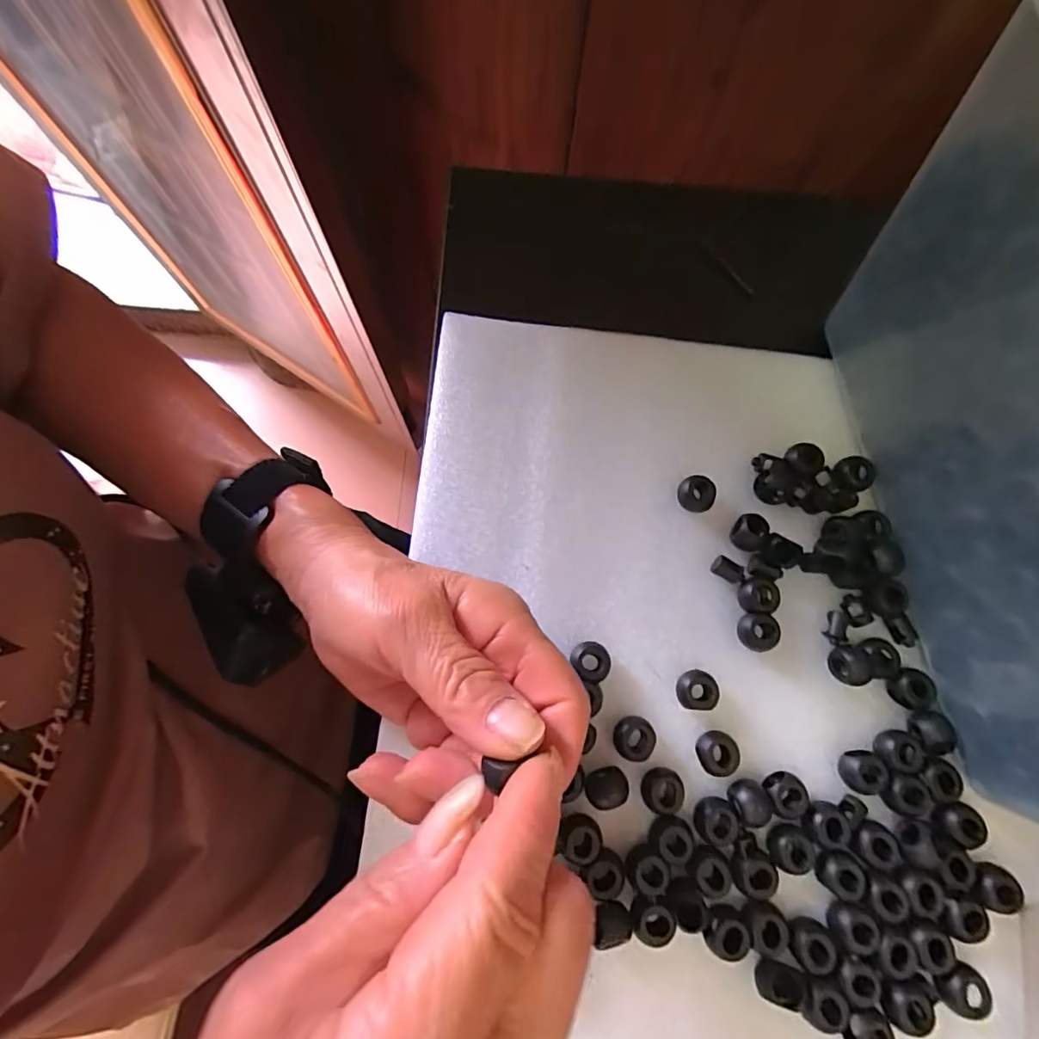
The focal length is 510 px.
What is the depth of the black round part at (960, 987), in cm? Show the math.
Edge pixels: (947, 974), (987, 1017)
Actual span: about 2.5 cm
Apparent span = sqrt((987 - 947)^2 + (1017 - 974)^2) = 59 px
Distance = focal length * actual span / apparent span = 510 * 2.5 / 59 = 21.6 cm
